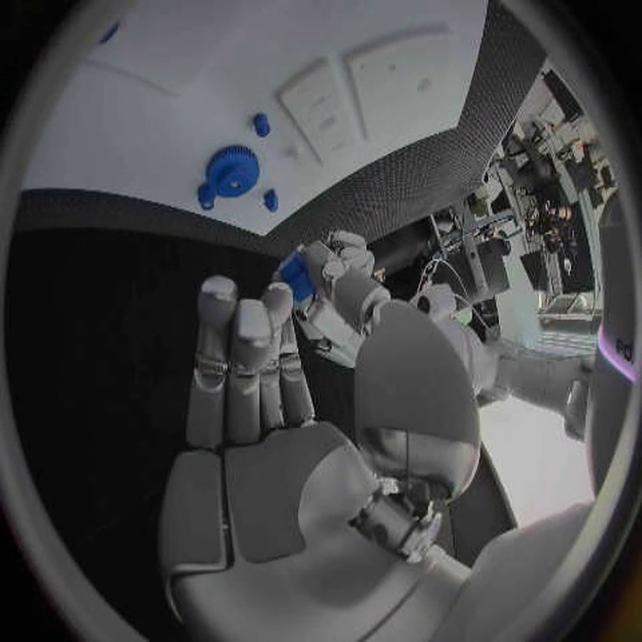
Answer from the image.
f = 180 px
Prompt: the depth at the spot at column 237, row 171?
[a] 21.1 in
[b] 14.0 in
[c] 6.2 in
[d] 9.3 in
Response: [c] 6.2 in

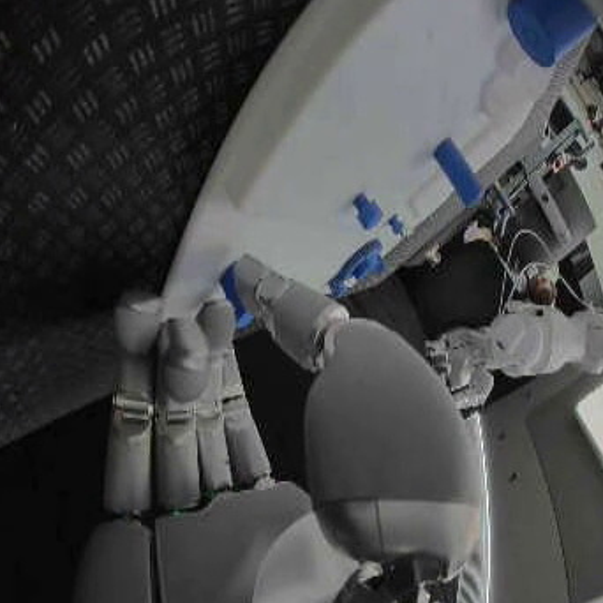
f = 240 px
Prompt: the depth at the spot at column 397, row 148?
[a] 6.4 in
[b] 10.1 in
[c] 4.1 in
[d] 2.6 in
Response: [c] 4.1 in

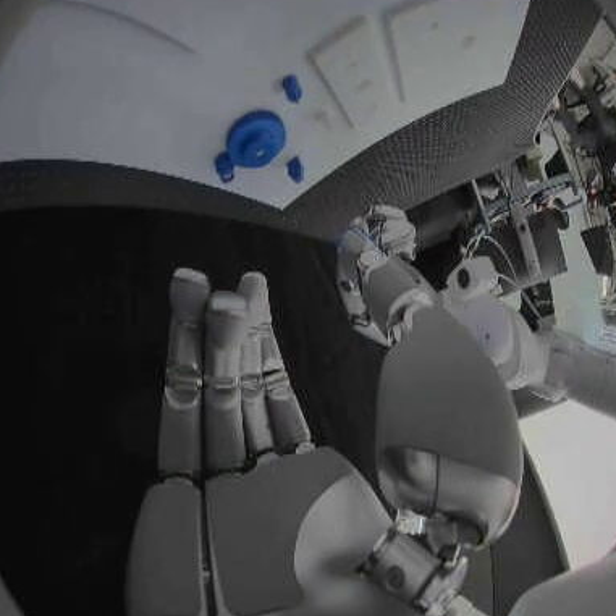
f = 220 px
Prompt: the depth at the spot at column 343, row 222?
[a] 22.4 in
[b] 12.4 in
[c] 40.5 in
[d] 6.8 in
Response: [a] 22.4 in

